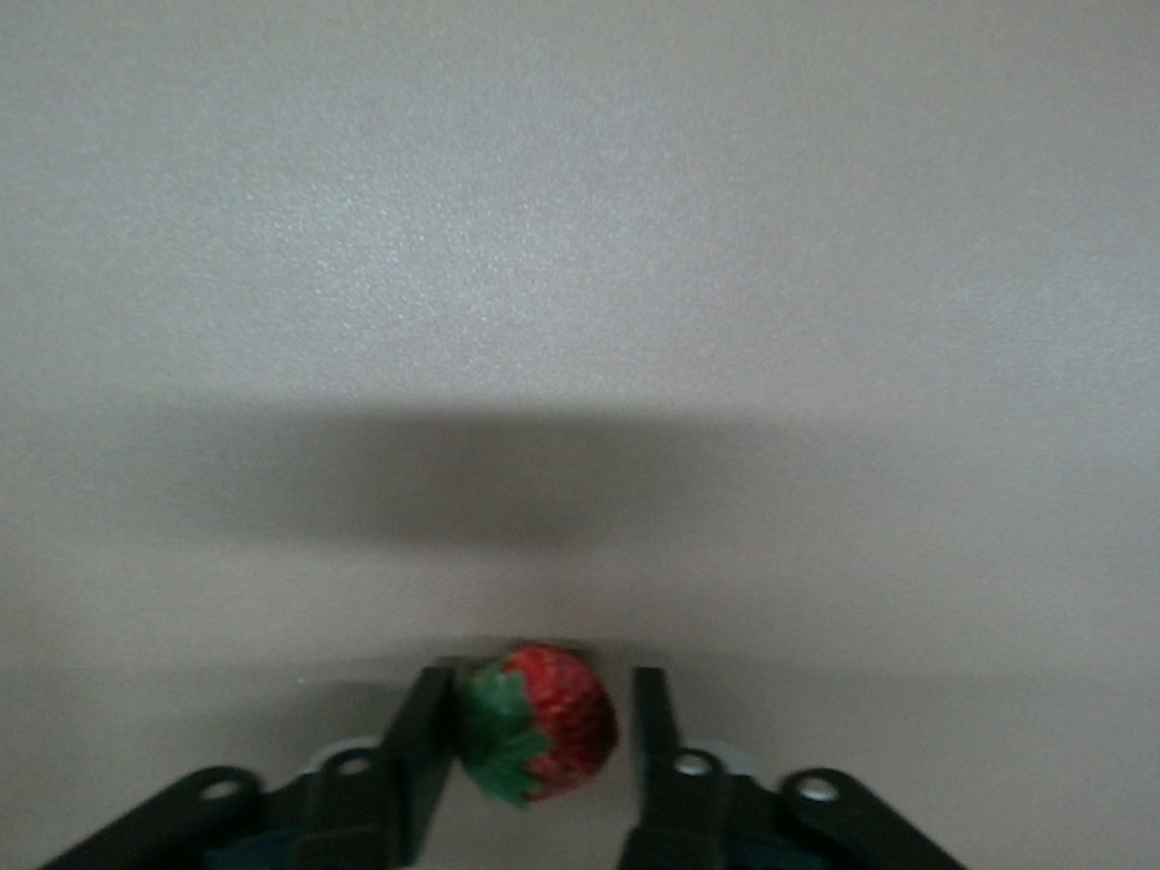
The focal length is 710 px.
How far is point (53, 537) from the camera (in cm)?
14.7
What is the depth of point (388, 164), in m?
0.147
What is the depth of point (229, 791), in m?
0.100
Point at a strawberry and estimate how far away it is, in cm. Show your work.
Pixel: (539, 724)
Edges: (461, 757), (606, 689)
Apparent span = √((606 − 461)² + (757 − 689)²) = 160 px
True span ≈ 3.1 cm
Depth = focal length × true span / apparent span = 710 × 3.1 / 160 = 13.8 cm
